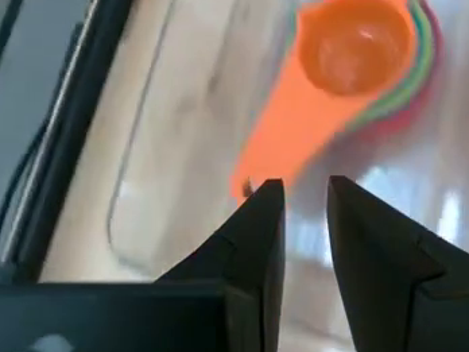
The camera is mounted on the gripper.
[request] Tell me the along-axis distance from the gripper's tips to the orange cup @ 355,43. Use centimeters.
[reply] Approx. 13.4 cm.
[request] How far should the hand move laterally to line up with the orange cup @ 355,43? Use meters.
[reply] That's 0.038 m right.
